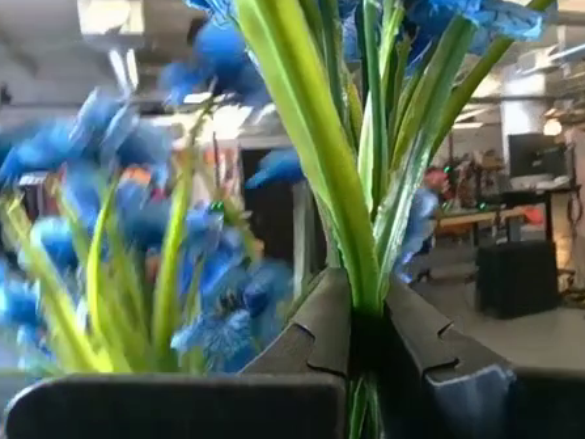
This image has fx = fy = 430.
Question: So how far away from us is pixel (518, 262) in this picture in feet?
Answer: 10.9

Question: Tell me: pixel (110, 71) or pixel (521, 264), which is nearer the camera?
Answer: pixel (521, 264)

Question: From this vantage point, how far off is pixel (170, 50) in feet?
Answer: 14.2

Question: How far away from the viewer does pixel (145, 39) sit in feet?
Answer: 13.6

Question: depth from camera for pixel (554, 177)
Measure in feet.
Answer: 13.0

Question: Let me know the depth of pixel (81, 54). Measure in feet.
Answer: 14.0

